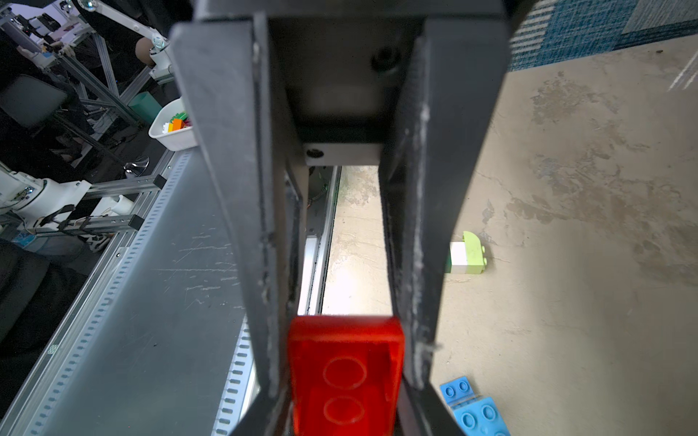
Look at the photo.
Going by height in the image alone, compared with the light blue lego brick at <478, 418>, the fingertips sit higher.
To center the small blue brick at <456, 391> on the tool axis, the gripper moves 123 millimetres to the right and 197 millimetres down.
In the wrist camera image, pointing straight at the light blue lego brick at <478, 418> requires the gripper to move down.
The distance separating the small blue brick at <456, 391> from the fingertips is 254 millimetres.
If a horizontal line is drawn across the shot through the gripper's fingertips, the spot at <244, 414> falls below it.
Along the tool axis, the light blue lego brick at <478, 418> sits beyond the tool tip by 67 millimetres.
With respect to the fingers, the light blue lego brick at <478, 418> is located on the right.
